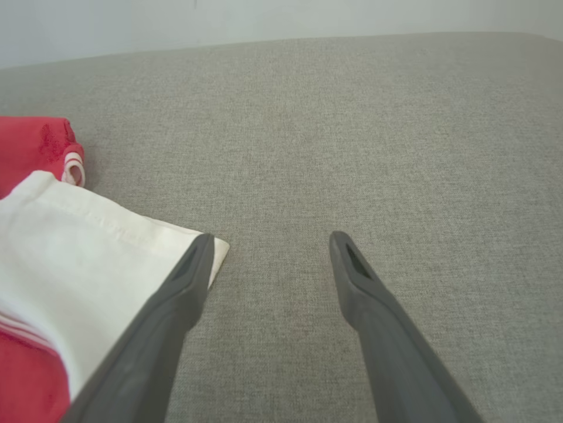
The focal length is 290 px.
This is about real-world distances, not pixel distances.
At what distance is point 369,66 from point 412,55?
0.05 metres

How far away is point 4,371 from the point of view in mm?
122

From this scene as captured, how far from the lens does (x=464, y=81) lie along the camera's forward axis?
25.8 centimetres

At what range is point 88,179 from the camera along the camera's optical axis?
20.4 cm

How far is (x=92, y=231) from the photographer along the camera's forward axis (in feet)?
0.49

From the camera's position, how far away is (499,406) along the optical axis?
0.12 m

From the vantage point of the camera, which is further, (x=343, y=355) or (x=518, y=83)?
(x=518, y=83)

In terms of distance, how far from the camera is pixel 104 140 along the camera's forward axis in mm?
229

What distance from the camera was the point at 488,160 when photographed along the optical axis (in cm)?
19.8

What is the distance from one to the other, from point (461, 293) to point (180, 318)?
142mm

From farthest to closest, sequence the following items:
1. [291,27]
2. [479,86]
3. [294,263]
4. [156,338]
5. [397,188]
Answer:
[291,27] > [479,86] > [397,188] > [294,263] > [156,338]

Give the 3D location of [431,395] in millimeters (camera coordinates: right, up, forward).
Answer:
(30, -36, 53)

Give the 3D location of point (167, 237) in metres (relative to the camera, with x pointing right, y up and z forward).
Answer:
(-0.066, -0.015, 0.165)

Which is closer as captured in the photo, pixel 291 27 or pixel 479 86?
pixel 479 86

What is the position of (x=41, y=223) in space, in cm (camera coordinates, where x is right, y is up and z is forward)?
(-12.2, -0.6, 14.4)

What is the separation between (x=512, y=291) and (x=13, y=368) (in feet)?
0.83

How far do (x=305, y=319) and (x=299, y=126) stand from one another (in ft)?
0.48

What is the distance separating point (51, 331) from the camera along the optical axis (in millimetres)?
113

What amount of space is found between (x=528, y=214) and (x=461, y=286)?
7.2 centimetres

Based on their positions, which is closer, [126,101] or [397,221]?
[397,221]

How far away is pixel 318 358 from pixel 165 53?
0.35m

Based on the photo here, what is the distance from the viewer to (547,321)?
0.452ft

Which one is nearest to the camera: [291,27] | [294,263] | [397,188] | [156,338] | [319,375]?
[156,338]
